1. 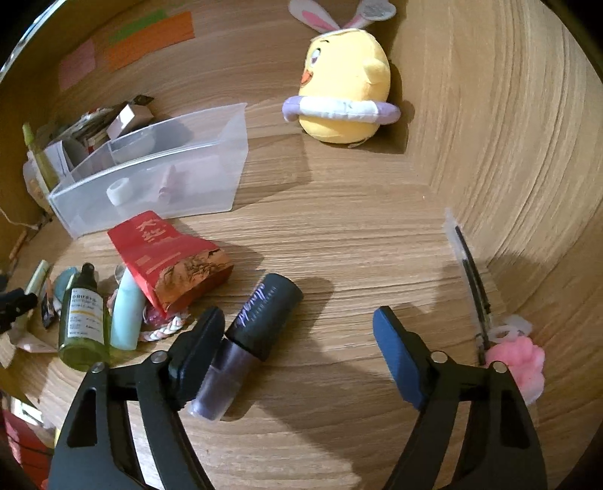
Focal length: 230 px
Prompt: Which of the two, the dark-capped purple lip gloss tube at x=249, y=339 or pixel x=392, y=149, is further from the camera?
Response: Pixel x=392, y=149 is more distant.

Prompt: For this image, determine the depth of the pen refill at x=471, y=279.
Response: Roughly 14.1cm from the viewpoint.

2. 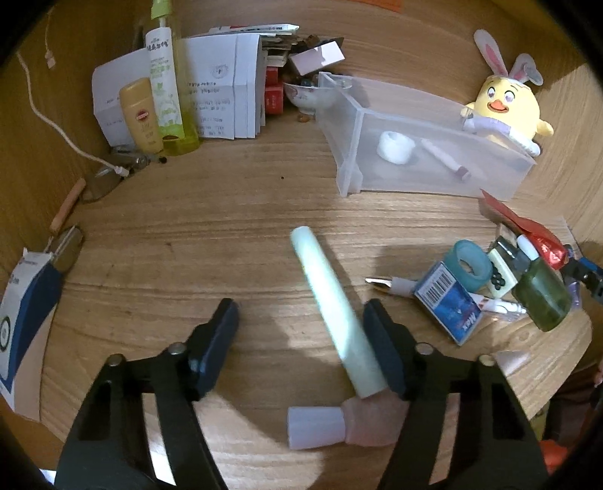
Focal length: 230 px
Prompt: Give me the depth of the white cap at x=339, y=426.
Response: That's 7.8cm.

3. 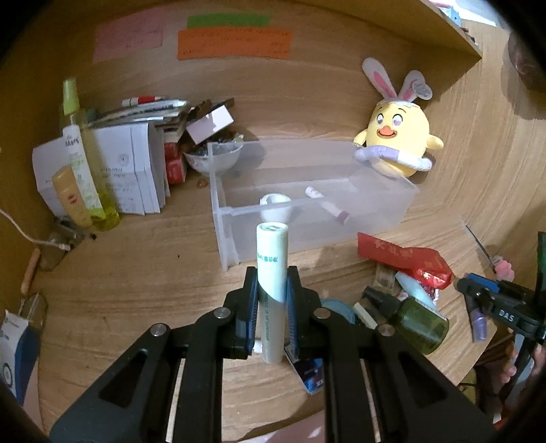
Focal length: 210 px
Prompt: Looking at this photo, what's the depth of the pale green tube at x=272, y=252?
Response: 10.1cm, roughly.

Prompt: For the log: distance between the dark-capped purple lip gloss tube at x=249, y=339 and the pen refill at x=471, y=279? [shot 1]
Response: approx 16.2cm

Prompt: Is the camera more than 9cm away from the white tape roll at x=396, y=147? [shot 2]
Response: Yes

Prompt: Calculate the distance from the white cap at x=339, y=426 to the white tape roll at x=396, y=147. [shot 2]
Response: Estimated: 18.5cm.

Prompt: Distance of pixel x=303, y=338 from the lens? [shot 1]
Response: Around 12.8cm.

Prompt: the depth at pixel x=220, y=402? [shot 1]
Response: Somewhere near 9.1cm.

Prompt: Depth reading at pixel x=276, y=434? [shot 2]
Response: Somewhere near 8.3cm.

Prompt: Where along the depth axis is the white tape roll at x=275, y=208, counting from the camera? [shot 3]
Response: Looks like 17.7cm.

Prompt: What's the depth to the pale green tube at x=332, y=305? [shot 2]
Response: It's about 11.4cm away.

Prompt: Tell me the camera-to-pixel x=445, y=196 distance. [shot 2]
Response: 20.7cm or so.

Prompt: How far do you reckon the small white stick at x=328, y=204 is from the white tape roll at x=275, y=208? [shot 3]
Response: Around 5.4cm, point to point.

